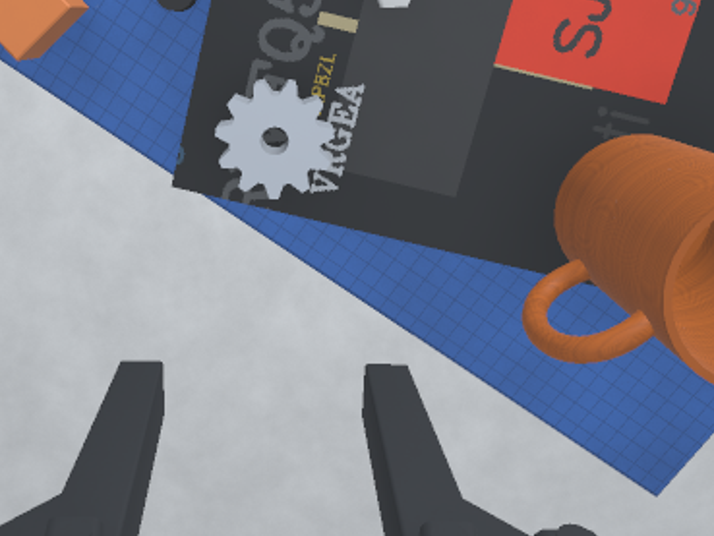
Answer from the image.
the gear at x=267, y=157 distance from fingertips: 8.2 inches.
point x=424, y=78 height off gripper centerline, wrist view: 0.4 inches up.
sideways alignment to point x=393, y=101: 2.2 inches to the right.
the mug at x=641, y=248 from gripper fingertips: 7.5 inches.
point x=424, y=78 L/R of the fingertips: Right.
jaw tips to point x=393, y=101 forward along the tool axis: 9.1 inches.
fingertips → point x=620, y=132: 10.9 inches.
